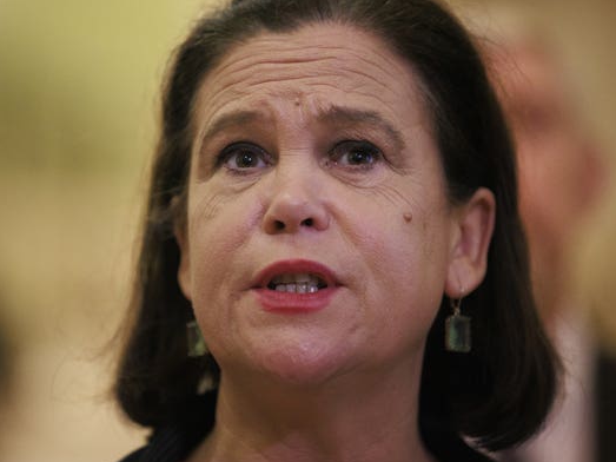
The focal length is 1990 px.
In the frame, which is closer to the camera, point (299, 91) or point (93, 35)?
point (299, 91)

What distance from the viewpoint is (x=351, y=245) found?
3231 mm

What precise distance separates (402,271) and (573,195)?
343 cm

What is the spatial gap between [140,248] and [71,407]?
424cm

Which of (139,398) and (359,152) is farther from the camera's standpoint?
(139,398)

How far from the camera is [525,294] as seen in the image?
13.6 feet

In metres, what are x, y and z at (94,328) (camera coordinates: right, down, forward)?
(-0.72, 0.33, 6.67)

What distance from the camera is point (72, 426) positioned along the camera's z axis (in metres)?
8.07

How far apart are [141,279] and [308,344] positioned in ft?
3.77

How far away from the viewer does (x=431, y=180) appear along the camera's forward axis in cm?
361

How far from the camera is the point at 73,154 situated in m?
9.27

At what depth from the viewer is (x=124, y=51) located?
9.43m

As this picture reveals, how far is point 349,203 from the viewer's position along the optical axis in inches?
130

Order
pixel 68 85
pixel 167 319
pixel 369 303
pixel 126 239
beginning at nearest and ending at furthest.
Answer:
1. pixel 369 303
2. pixel 167 319
3. pixel 126 239
4. pixel 68 85

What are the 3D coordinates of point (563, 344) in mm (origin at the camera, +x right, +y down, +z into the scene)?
(734, 326, 5710)

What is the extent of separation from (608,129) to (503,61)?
4902mm

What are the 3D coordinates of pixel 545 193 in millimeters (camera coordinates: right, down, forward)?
(776, -121, 6492)

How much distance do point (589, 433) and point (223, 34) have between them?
2.65 m

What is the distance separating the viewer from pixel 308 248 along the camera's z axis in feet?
10.4

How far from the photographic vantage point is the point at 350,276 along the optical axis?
3.21 metres

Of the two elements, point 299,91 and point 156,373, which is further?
point 156,373

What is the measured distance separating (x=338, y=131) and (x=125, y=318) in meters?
1.05

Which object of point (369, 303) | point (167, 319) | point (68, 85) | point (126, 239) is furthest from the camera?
point (68, 85)
